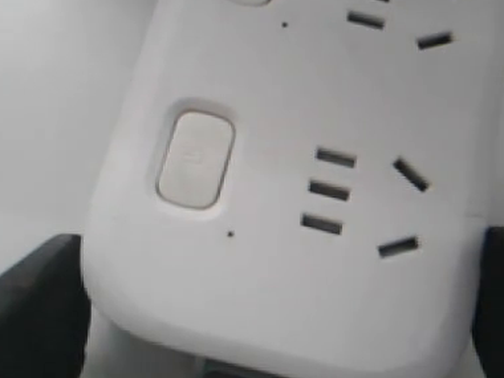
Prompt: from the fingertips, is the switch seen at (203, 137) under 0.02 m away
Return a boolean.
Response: False

